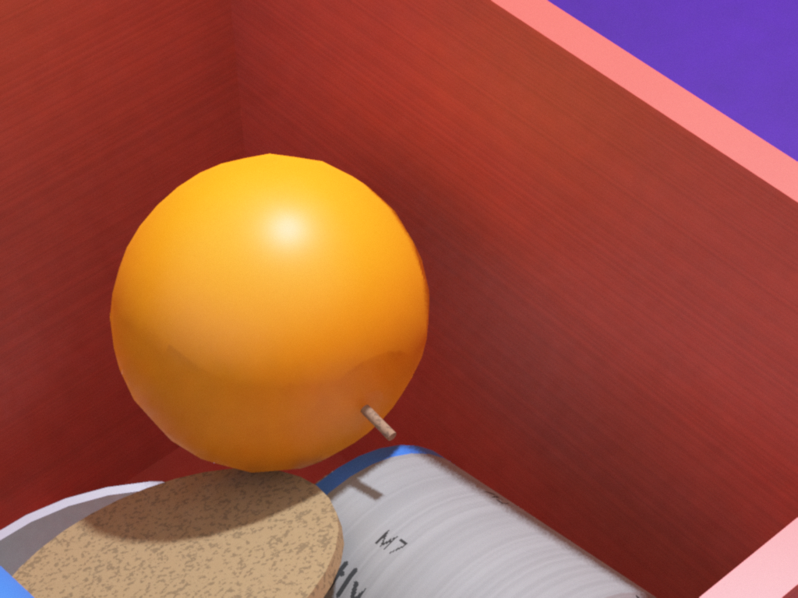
Q: How far from pixel 679,582 is pixel 442,54 (cm)? Leave out the unit.
A: 14.9
Q: Is pixel 91,575 or is pixel 39,328 the farther one from the camera?
A: pixel 39,328
Q: What distance is there between pixel 91,575 and pixel 179,164 (cm)? Leave out the unit.
A: 13.7
Q: Tell me how far it is between pixel 497,501 and pixel 39,328. [cm] Leave out the unit.
A: 15.3
